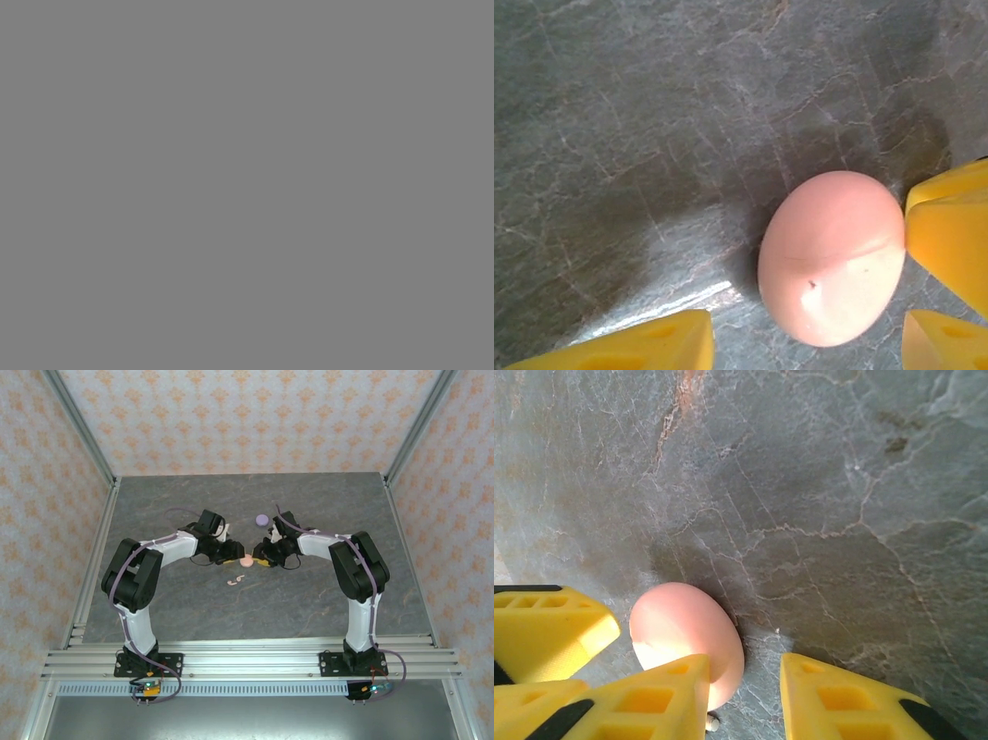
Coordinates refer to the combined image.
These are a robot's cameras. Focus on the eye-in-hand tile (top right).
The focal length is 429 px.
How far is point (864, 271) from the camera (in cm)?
11.7
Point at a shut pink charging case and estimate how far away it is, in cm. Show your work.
Location: (832, 257)
Endpoints: (792, 337), (871, 177)
Apparent size = √((871 - 792)² + (337 - 177)²) = 178 px
Physical size ≈ 5.0 cm
Distance = focal length × physical size / apparent size = 429 × 5.0 / 178 = 12.1 cm
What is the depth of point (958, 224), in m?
0.113
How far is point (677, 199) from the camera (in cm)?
10.3
